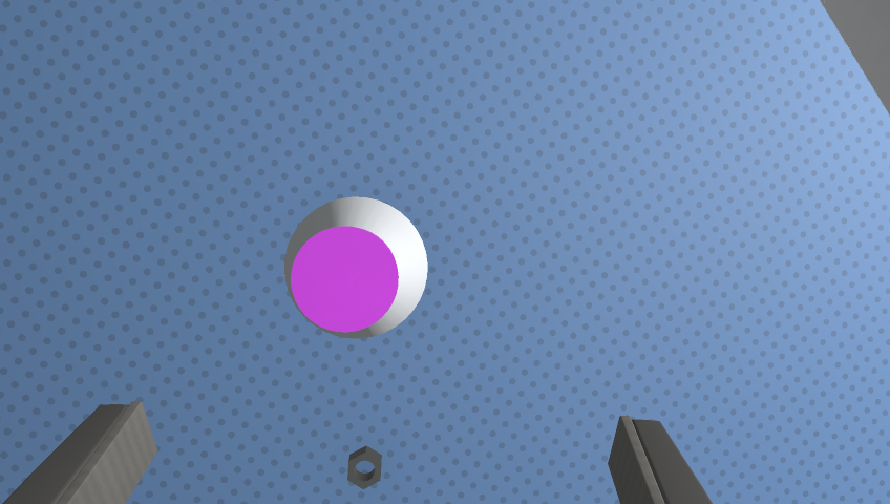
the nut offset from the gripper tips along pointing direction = 143 millimetres
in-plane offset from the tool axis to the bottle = left: 14 millimetres and up: 0 millimetres
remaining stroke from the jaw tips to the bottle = 60 millimetres
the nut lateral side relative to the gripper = left
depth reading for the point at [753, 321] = 341 millimetres
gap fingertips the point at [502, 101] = 261 millimetres
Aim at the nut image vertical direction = down
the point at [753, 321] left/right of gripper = right
